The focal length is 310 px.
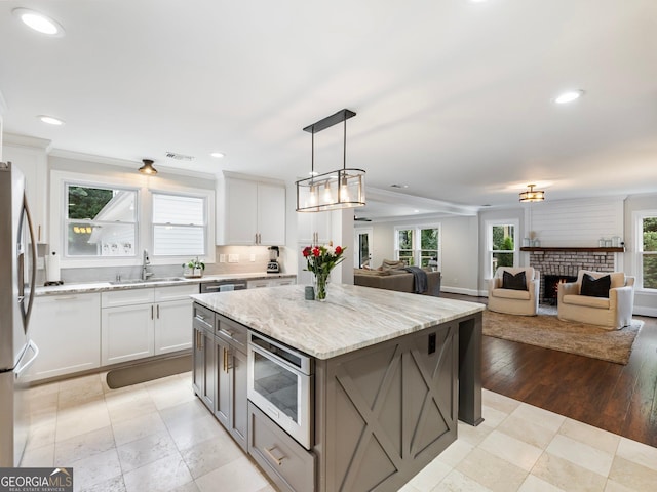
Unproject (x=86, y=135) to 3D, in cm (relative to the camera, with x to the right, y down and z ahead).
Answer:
(-235, -107, 305)

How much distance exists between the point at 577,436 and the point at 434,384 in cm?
123

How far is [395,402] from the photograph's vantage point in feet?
5.82

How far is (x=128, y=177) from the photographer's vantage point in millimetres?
4023

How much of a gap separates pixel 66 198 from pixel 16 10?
2800 millimetres

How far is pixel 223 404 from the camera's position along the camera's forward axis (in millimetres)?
2281

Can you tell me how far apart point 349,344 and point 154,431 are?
1.84 metres

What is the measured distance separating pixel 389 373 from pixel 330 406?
429mm

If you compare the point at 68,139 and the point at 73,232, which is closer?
the point at 68,139

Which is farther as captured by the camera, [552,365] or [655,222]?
[655,222]

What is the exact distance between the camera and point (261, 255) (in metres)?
5.21

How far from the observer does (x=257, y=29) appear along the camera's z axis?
5.04ft

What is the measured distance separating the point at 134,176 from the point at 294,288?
265cm

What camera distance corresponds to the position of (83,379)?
10.5 ft

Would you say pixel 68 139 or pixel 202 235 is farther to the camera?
pixel 202 235

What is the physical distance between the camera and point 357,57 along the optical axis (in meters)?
1.74

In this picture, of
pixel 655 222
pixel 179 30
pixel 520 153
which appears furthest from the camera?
pixel 655 222

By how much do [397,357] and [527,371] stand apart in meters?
2.54

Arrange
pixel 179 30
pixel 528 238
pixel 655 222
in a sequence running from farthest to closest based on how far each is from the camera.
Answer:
pixel 528 238, pixel 655 222, pixel 179 30

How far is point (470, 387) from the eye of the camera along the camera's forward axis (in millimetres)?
2357

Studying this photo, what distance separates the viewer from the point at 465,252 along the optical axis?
8656 millimetres

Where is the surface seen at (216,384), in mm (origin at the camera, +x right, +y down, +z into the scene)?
(-854, 1057, 2379)

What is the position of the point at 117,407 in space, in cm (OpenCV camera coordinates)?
(-178, 137, 265)
